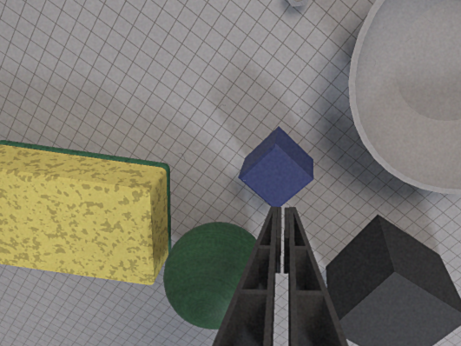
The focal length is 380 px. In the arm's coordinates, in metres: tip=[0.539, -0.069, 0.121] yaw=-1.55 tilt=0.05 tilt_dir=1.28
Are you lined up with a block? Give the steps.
Block: pixel (277, 169)
Going straight down, the gripper lands at: (292, 133)
Gap right in the picture ≈ -0.007 m
Gap up in the picture ≈ -0.010 m
Picture right, in the arm's axes = (cos(yaw), sin(yaw)) = (cos(-1.55), sin(-1.55)) = (0.021, -1.000)
Picture up, in the arm's axes = (-sin(yaw), cos(yaw)) = (1.000, 0.021)
Move = gap right × picture right + gap up × picture up = -0.007 × (0.021, -1.000) + (-0.010) × (1.000, 0.021) = (-0.010, 0.007) m
Goal = tip + move = (0.539, -0.069) + (-0.010, 0.007) = (0.529, -0.062) m
Distance to move = √((-0.010)² + 0.007²) = 0.012 m
Lined up (within 0.02 m)? 0.012 < 0.02, so yes
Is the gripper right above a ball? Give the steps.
Ball: pixel (207, 271)
Going straight down, the gripper lands at: (292, 133)
Gap right in the picture ≈ -0.044 m
Gap up in the picture ≈ -0.061 m
Picture right, in the arm's axes = (cos(yaw), sin(yaw)) = (cos(-1.55), sin(-1.55)) = (0.021, -1.000)
Picture up, in the arm's axes = (-sin(yaw), cos(yaw)) = (1.000, 0.021)
Move = gap right × picture right + gap up × picture up = -0.044 × (0.021, -1.000) + (-0.061) × (1.000, 0.021) = (-0.062, 0.043) m
Goal = tip + move = (0.539, -0.069) + (-0.062, 0.043) = (0.477, -0.026) m
Distance to move = √((-0.062)² + 0.043²) = 0.075 m
Lined up (within 0.02 m)? 0.075 ≥ 0.02, so no
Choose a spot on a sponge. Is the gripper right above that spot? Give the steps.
Sponge: pixel (69, 210)
Going straight down, the gripper lands at: (292, 133)
Gap right in the picture ≈ -0.129 m
Gap up in the picture ≈ -0.038 m
Picture right, in the arm's axes = (cos(yaw), sin(yaw)) = (cos(-1.55), sin(-1.55)) = (0.021, -1.000)
Picture up, in the arm's axes = (-sin(yaw), cos(yaw)) = (1.000, 0.021)
Move = gap right × picture right + gap up × picture up = -0.129 × (0.021, -1.000) + (-0.038) × (1.000, 0.021) = (-0.041, 0.128) m
Goal = tip + move = (0.539, -0.069) + (-0.041, 0.128) = (0.498, 0.059) m
Distance to move = √((-0.041)² + 0.128²) = 0.134 m
Lined up (within 0.02 m)? 0.134 ≥ 0.02, so no
